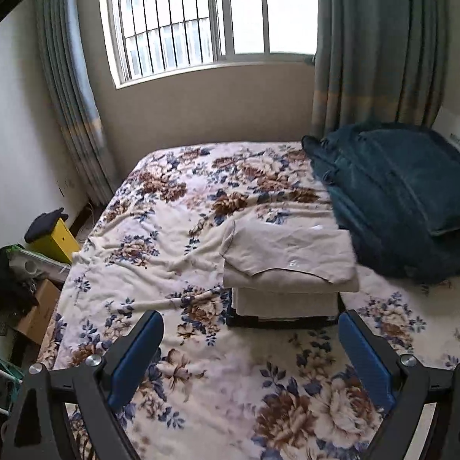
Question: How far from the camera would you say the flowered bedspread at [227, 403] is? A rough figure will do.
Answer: 0.41 m.

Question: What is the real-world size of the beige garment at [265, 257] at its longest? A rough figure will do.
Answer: 0.28 m.

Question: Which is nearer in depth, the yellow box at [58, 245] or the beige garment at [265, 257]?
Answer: The beige garment.

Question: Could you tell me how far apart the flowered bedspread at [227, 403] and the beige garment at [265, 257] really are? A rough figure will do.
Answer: 0.32 m.

